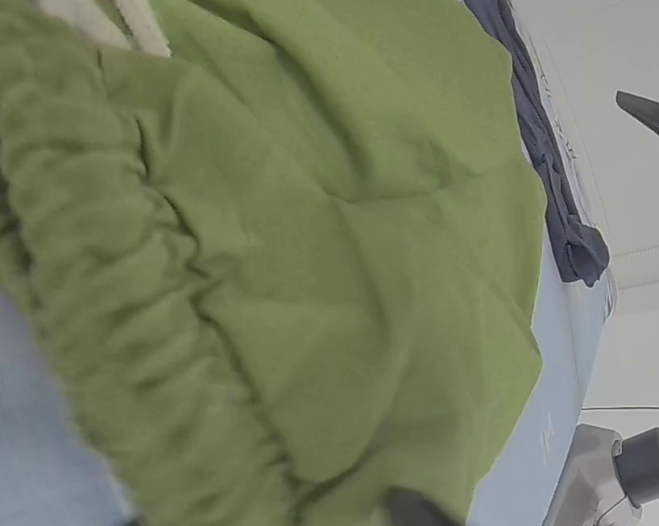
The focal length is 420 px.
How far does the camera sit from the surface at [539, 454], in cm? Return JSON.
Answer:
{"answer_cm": 32.6}
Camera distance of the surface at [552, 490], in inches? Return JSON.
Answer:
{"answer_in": 13.4}
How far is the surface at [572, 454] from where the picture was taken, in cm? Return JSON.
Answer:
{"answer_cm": 42.1}
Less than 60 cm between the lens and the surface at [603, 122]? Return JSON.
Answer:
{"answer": false}
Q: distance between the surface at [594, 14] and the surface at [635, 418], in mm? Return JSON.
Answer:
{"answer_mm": 837}
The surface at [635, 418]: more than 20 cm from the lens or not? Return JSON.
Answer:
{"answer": true}
